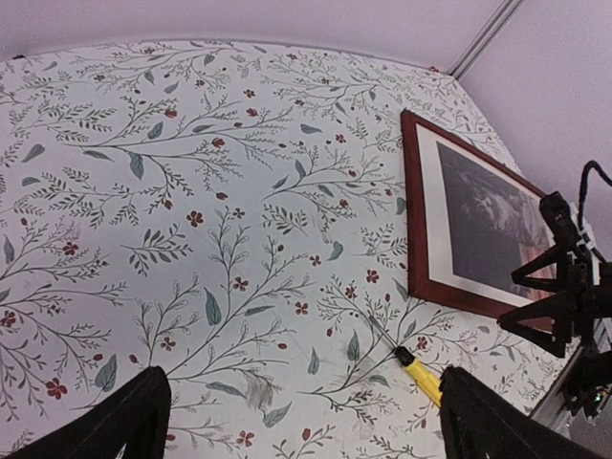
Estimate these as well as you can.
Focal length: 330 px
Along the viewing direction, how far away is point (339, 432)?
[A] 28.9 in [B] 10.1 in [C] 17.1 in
[B]
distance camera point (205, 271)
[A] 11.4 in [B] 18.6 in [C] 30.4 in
[A]
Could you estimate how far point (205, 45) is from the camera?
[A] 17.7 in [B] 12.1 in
[A]
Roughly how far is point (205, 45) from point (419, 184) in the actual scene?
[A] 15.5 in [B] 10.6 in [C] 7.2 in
[A]
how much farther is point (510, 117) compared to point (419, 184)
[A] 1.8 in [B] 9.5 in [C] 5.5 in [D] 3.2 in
[B]
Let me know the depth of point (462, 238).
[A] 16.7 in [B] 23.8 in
[A]
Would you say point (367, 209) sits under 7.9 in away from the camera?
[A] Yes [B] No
[B]
